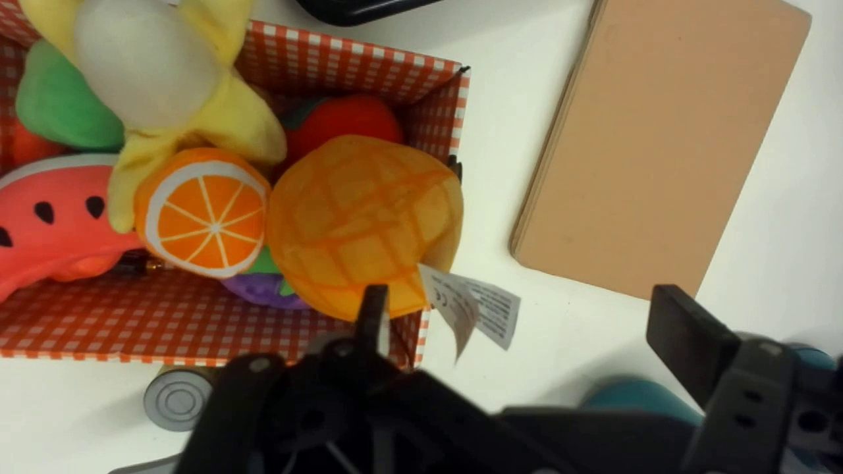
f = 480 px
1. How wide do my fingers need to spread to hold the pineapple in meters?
0.080m
